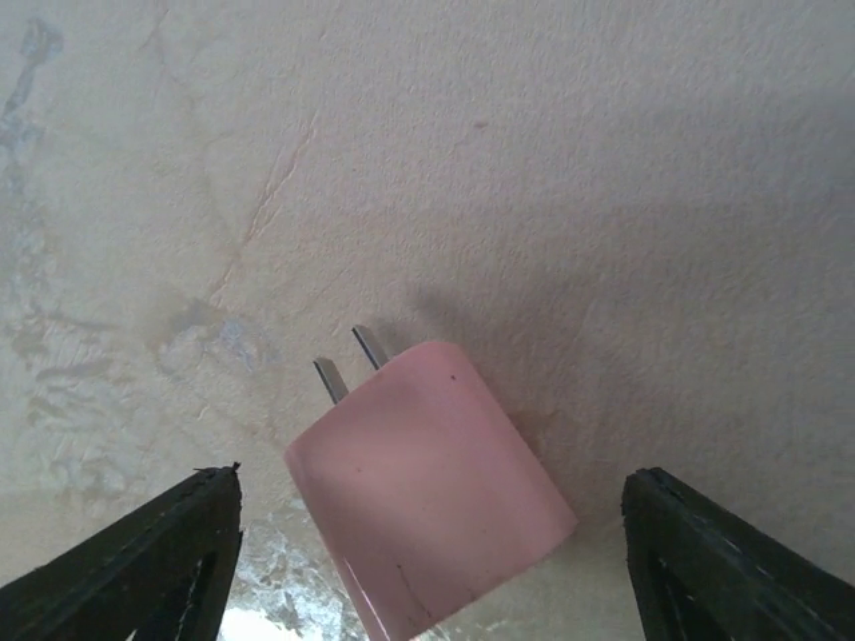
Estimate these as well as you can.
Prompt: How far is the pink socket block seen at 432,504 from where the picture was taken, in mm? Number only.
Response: 92

